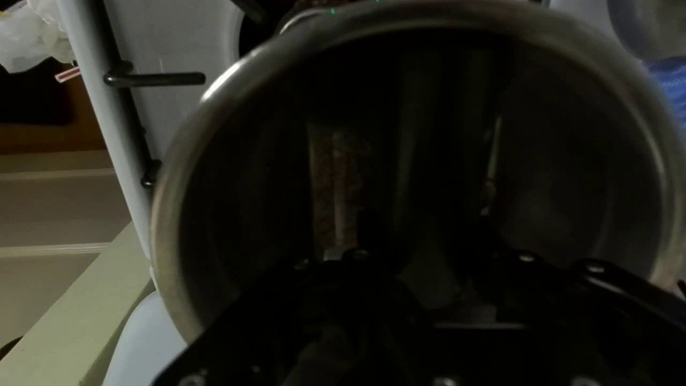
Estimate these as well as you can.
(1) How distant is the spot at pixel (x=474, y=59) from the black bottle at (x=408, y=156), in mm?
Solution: 34
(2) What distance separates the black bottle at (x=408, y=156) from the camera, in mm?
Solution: 125
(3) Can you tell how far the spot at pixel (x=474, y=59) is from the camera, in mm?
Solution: 109
